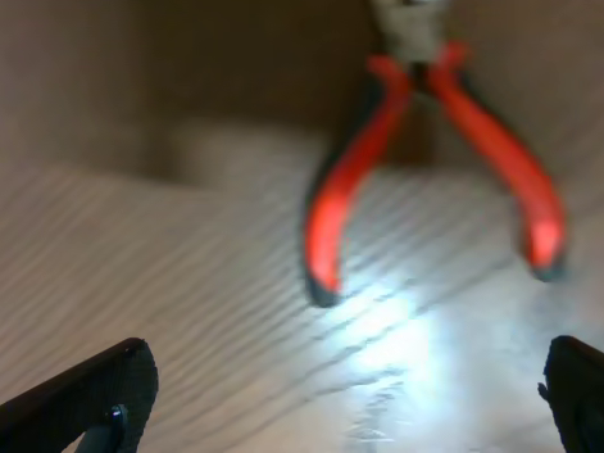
Measured only along the gripper's pointing direction, how far away from the fingertips is the red-and-black cutting pliers seen at (421, 55) (centimetres)?
6.3 centimetres

In the image from the wrist camera, what shift lines the gripper up on the red-and-black cutting pliers seen at (421, 55) (centimetres)?
2.4 centimetres to the right, 6.4 centimetres up

